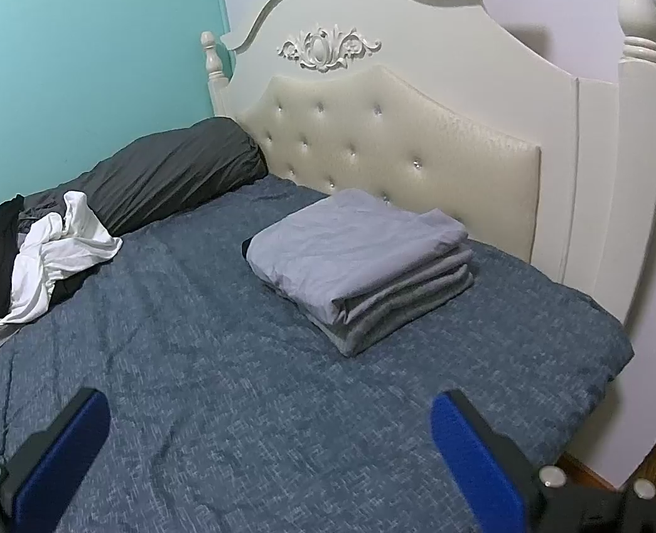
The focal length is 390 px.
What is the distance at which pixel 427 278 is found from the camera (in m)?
0.54

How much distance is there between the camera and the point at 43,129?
104.4 centimetres

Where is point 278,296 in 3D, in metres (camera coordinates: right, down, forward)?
(-0.087, 0.052, 0.677)

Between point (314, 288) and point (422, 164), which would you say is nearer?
point (314, 288)

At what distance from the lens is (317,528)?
301 millimetres

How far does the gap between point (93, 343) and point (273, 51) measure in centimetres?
87.0

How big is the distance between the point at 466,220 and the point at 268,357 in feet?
1.39

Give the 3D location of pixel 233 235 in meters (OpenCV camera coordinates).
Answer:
(-0.232, -0.077, 0.934)

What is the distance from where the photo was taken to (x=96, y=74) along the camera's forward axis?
1.09 meters

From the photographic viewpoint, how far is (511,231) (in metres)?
0.61

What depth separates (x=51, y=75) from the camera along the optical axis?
994mm

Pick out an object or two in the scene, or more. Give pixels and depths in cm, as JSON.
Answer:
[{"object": "dark grey bolster", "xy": [147, 178], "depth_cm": 103.9}, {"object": "blue bedspread", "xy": [241, 385], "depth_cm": 50.0}]

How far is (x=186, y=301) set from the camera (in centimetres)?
70.8

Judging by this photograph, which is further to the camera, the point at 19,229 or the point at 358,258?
the point at 19,229

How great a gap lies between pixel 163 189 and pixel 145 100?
48.2cm

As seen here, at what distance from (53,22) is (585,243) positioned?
1.64m

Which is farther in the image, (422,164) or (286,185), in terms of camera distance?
(286,185)

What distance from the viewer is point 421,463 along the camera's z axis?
35.3 centimetres
